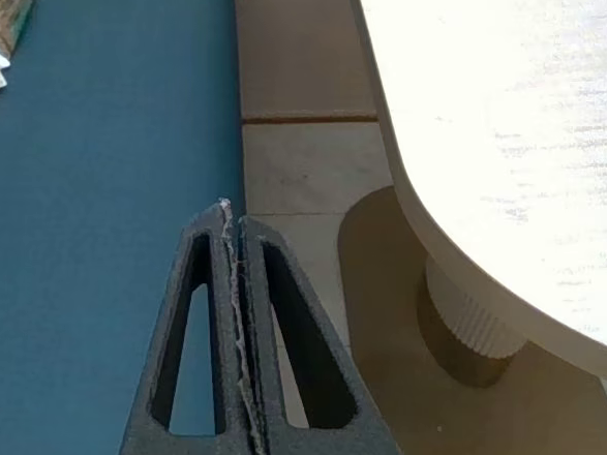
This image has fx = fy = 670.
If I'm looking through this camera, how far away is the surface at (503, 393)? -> Approximately 114.8 centimetres.
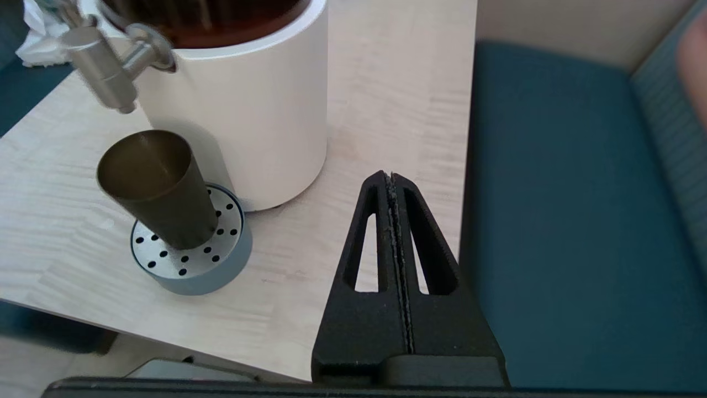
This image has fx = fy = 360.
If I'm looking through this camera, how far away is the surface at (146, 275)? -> Approximately 40.6 centimetres.
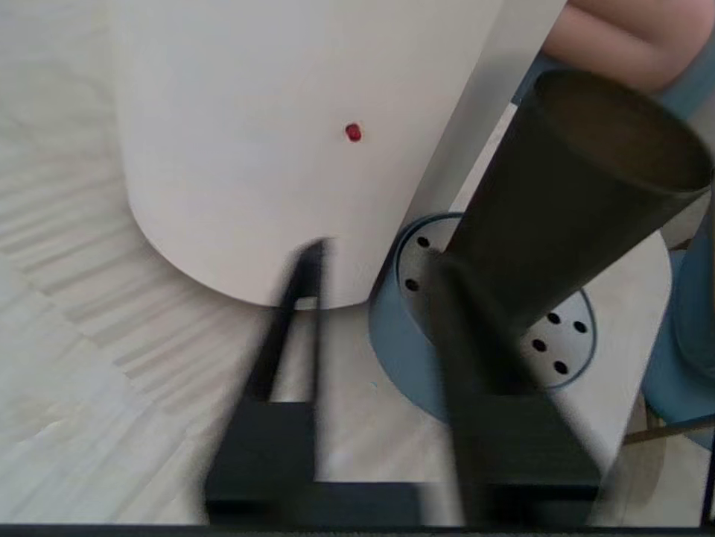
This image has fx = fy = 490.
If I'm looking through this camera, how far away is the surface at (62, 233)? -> Approximately 30.3 centimetres.
